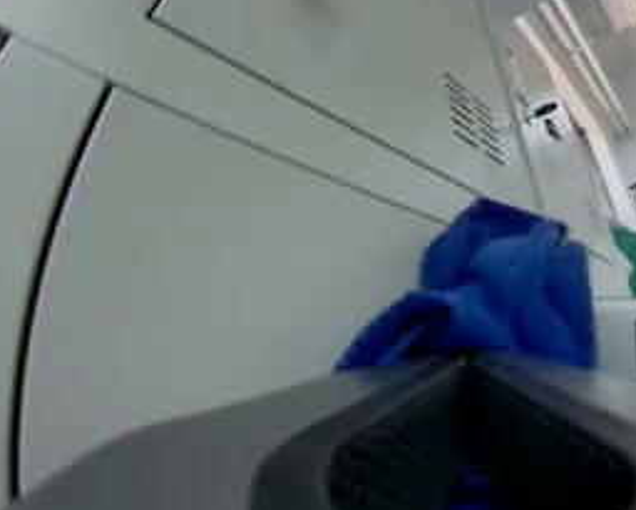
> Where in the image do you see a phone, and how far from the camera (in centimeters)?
Not visible
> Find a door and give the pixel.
(x=204, y=255)
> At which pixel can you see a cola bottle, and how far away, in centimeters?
Not found
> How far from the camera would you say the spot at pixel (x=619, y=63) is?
383.5 cm
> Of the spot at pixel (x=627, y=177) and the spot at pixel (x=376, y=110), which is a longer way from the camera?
The spot at pixel (x=627, y=177)
